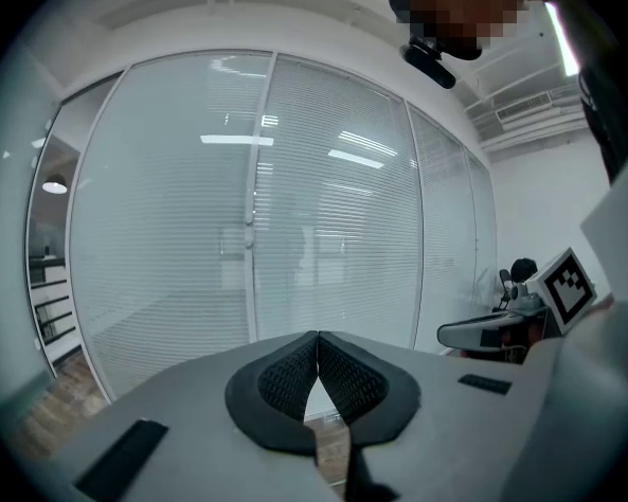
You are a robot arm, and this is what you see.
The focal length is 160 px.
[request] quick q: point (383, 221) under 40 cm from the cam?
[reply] No.
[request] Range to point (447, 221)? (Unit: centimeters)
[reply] 115.3 cm.
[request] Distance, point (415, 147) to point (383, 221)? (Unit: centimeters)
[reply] 77.6 cm.
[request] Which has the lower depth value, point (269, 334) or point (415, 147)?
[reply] Point (269, 334).
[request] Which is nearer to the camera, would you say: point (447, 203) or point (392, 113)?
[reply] Point (392, 113).
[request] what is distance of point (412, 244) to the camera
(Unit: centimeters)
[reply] 99.2 cm.
